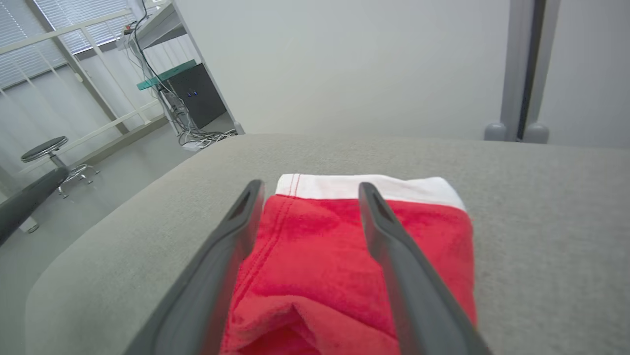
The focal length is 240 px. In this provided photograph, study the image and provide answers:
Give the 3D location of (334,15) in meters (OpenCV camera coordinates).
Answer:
(0.053, -0.380, 0.579)

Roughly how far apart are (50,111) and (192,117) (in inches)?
54.22

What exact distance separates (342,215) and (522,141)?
54.6 cm

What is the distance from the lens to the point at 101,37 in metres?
2.260

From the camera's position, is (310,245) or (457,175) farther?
(457,175)

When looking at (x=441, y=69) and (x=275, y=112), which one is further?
(x=275, y=112)

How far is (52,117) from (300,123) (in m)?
2.639

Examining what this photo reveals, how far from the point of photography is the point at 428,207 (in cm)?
15.2

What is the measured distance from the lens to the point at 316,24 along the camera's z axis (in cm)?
62.0

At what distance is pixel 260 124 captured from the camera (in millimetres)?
1027

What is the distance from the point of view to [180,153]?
1997 millimetres

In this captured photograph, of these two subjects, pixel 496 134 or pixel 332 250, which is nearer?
pixel 332 250

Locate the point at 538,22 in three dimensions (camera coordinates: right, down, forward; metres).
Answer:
(0.392, -0.260, 0.400)

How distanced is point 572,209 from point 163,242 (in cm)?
41.2

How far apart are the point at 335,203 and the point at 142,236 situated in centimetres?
29.4

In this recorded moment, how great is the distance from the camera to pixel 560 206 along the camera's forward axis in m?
0.187

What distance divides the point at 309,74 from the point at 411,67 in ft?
0.990

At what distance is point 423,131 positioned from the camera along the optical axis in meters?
0.619

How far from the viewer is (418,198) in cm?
15.8

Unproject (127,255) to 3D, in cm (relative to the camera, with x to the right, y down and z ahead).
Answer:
(-23.5, 10.4, 30.0)

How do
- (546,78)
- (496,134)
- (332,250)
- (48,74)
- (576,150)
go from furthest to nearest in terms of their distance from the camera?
(48,74) > (496,134) > (546,78) > (576,150) > (332,250)

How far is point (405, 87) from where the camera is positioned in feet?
1.910

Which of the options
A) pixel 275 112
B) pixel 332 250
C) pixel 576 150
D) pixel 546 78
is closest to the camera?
pixel 332 250
